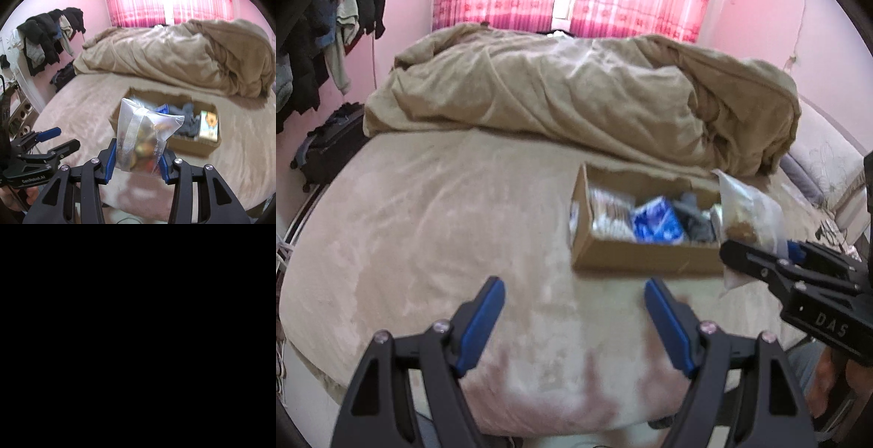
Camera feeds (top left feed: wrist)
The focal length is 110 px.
Q: Identify the one closer to the camera: the bed at (77, 110) or pixel (141, 181).
A: pixel (141, 181)
Q: Would you say pixel (66, 131) or the open cardboard box at (190, 148) is farther from the camera?
A: pixel (66, 131)
Q: Check: the small printed carton at (209, 125) nearer than 36 centimeters to camera? (yes/no)
A: yes
Q: Depth order question: does pixel (71, 37) come after pixel (100, 106) going away from the camera? (yes/no)
A: yes
